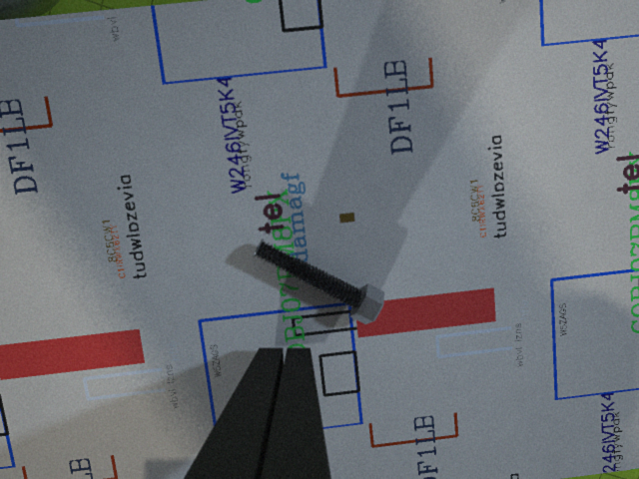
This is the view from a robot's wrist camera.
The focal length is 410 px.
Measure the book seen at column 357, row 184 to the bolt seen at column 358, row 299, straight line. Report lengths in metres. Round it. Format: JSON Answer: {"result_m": 0.03}
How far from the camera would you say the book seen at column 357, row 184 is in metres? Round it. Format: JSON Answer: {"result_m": 0.11}
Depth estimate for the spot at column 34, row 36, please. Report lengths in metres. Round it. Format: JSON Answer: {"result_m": 0.11}
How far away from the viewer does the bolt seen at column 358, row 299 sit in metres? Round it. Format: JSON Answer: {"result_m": 0.11}
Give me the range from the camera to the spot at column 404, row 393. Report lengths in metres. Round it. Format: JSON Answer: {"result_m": 0.12}
